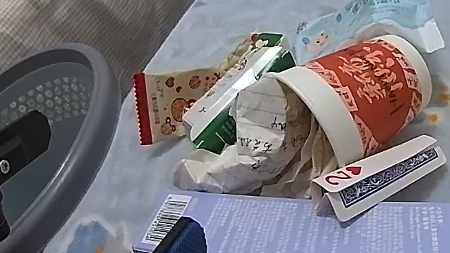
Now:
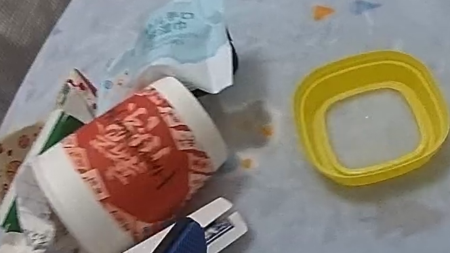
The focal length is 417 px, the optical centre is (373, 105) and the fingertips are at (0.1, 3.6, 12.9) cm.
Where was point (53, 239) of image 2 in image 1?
[280, 148]
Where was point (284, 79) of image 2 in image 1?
out of view
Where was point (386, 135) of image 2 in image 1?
out of view
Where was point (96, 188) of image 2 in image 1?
[348, 102]
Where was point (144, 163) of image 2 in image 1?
[384, 90]
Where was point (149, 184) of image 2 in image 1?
[386, 109]
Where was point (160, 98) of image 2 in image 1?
[392, 47]
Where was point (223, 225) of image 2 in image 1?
[430, 154]
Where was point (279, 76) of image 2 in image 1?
[449, 60]
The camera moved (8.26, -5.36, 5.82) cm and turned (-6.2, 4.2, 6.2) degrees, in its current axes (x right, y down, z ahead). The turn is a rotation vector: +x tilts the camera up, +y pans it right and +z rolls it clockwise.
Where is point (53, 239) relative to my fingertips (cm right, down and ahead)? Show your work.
Match in image 1: (280, 148)
Lens distortion: too large to triangulate
Estimated depth: about 13.7 cm
Right of the camera: about -14.2 cm
Down from the camera: about 5.9 cm
Offset = (right, down, depth) - fingertips = (-14.2, 5.9, 13.7) - (0.1, 3.6, 12.9) = (-14.3, 2.3, 0.8) cm
Is that point where the fingertips would close? no
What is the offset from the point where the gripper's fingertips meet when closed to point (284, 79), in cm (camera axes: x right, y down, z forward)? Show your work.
Match in image 1: out of view, so can't triangulate
Estimated depth: about 23.9 cm
Right of the camera = (x - centre x) * depth / focal length = (284 - 373) * 23.9 / 417 = -5.1 cm
Down from the camera = (y - centre y) * depth / focal length = (79 - 105) * 23.9 / 417 = -1.5 cm
Offset = (right, down, depth) - fingertips = (-5.1, -1.5, 23.9) - (0.1, 3.6, 12.9) = (-5.2, -5.1, 11.0) cm
Is that point where the fingertips would close? no
